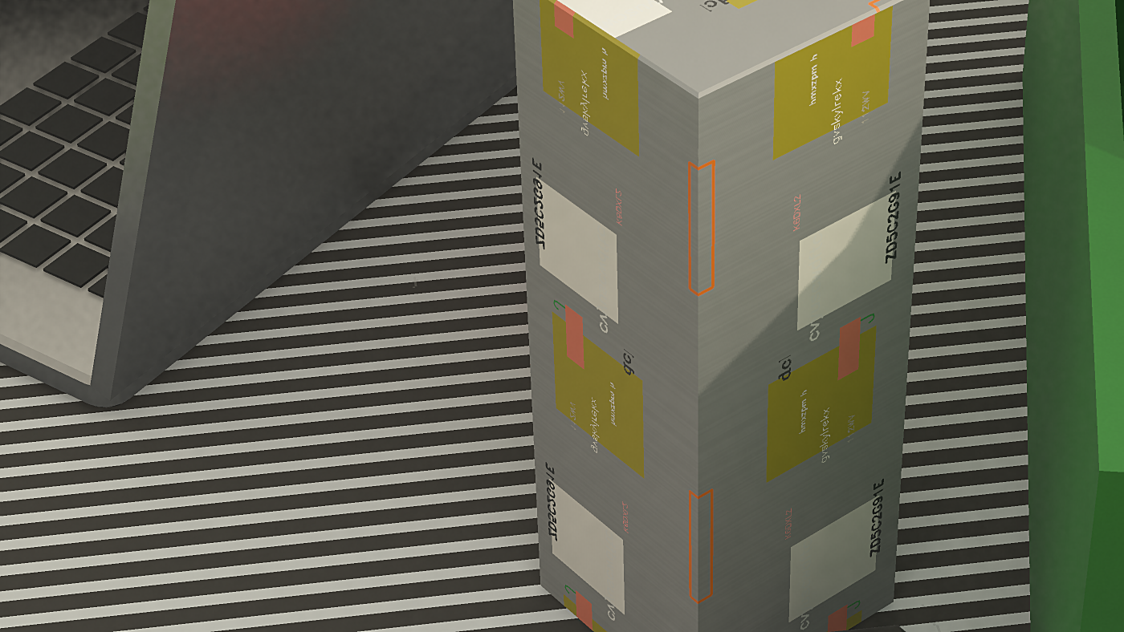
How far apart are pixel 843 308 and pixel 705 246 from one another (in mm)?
61

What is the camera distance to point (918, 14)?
2.155 feet

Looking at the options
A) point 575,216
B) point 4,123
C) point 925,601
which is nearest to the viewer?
point 575,216

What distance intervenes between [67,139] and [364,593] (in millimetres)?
235

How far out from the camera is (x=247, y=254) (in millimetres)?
868

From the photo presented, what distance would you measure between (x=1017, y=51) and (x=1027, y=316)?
15.6 centimetres

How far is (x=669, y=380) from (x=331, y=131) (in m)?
0.22

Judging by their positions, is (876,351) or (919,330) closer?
(876,351)

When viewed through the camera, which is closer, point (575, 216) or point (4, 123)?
point (575, 216)

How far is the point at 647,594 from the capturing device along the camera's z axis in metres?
0.74

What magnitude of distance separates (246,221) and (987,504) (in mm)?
236

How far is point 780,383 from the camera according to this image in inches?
27.32

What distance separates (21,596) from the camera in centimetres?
79.1

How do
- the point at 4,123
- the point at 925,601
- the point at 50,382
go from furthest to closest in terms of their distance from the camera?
the point at 4,123
the point at 50,382
the point at 925,601

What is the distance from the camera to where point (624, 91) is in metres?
0.65

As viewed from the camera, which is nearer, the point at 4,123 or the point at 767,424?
the point at 767,424

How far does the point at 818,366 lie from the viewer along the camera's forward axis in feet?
2.30

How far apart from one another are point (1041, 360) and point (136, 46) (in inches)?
14.46

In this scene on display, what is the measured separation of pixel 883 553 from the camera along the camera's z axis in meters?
0.76

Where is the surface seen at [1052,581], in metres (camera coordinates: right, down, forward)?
(0.120, 0.065, 0.687)

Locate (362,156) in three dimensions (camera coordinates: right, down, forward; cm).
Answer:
(-6.4, -5.1, 90.0)

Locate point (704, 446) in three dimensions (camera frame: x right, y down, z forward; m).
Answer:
(0.035, 0.032, 0.686)

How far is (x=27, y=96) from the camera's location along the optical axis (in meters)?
0.97
